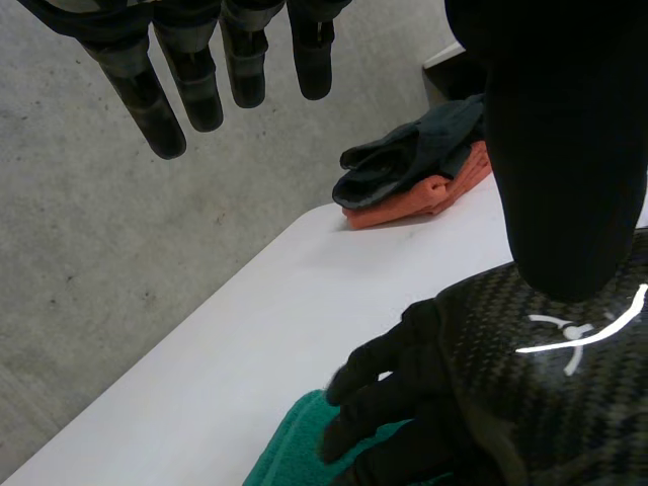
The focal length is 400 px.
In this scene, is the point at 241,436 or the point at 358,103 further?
the point at 358,103

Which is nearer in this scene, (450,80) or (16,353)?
(16,353)

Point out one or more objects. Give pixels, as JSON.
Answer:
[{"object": "towel", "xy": [294, 446]}]

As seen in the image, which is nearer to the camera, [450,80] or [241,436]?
[241,436]

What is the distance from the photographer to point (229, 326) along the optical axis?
584 millimetres

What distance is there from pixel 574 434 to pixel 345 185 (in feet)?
1.88

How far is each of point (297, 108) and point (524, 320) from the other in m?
0.96

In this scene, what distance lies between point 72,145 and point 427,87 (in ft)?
4.59

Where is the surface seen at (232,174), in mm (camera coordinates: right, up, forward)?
(-193, 150, 830)

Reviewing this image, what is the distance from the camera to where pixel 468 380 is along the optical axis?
13.3 centimetres

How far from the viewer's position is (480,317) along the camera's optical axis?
14.6 cm

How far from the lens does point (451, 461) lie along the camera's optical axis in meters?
0.13

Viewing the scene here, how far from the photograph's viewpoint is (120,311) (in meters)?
0.63

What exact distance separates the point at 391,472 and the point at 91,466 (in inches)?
17.16

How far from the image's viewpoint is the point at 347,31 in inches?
48.30

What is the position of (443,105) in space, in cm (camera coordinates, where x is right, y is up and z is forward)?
(18.3, 21.6, 60.9)

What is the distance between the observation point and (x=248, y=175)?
86.2 cm

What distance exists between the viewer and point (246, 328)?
550 millimetres
